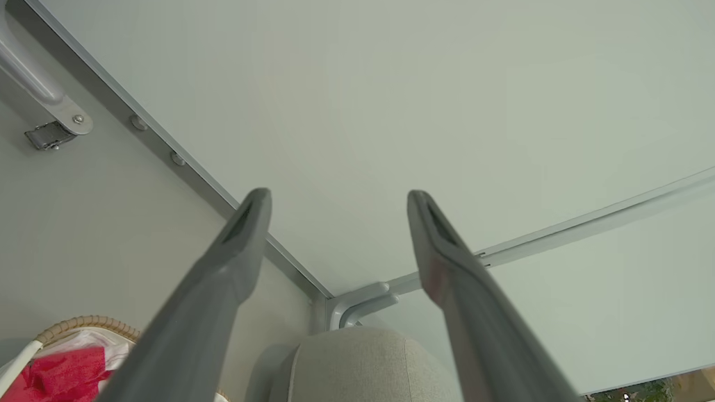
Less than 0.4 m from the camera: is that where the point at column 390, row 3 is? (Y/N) N
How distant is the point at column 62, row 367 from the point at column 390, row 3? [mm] Roughly 604 mm
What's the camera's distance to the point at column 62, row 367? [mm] Roughly 307 mm
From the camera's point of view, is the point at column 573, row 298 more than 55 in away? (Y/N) N
